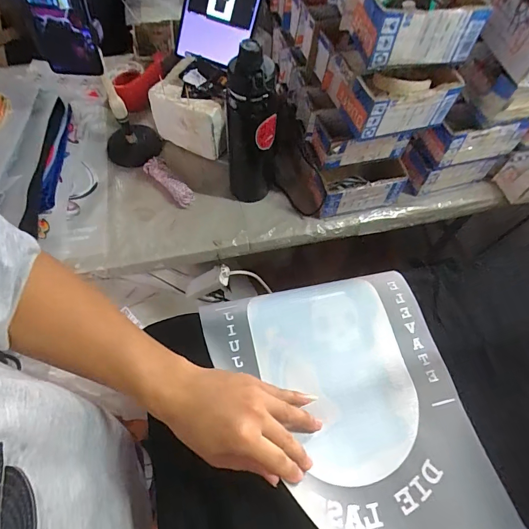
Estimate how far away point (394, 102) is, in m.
0.524
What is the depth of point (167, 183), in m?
0.689
